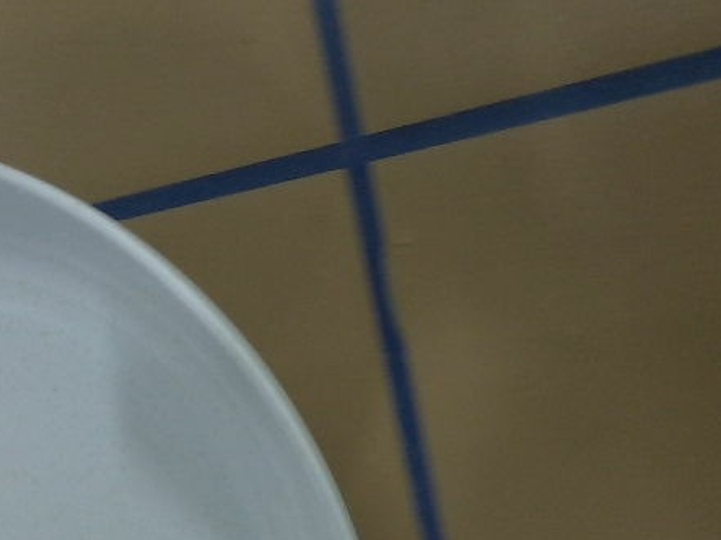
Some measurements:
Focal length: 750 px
Input: the depth at the spot at pixel (521, 39)?
Output: 0.271 metres, roughly.
Input: What's the distance between the spot at pixel (510, 8) and the spot at pixel (521, 39)?
Output: Looks like 0.012 metres.
Input: The spot at pixel (510, 8) — depth?
Output: Estimated at 0.271 metres.
Input: What is the distance between the spot at pixel (659, 259) and the spot at pixel (537, 409), measured point to point?
Output: Around 0.067 metres, point to point.
